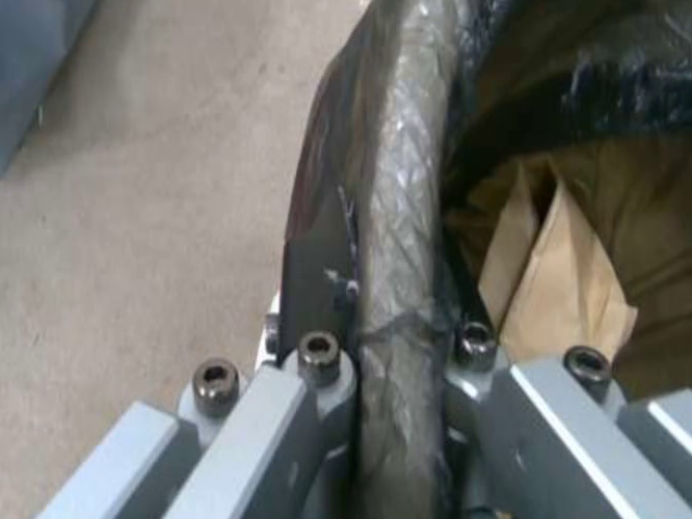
Would the surface at x=257, y=93 be more than 34 cm from the camera in this shot?
Answer: yes
Give the 3D distance separating the surface at x=135, y=237 and the surface at x=71, y=268. Answer in centimetres.
Answer: 7.6 cm
How far does the camera sit from the surface at x=88, y=49 in centimetres?
Answer: 70.5 cm
Let me check the distance from the surface at x=243, y=299 to the surface at x=88, y=49. Answer in centimetres.
Answer: 40.6 cm
